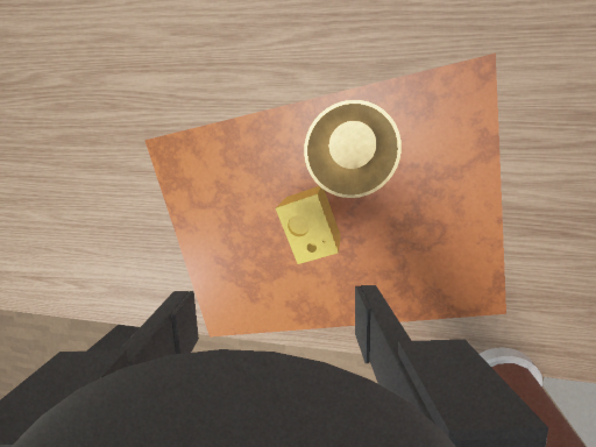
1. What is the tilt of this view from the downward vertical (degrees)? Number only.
20
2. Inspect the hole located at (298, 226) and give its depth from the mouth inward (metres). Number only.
0.01
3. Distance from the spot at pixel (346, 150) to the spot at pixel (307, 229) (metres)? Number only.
0.11
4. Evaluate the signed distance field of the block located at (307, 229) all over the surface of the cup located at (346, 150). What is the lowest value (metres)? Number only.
0.02
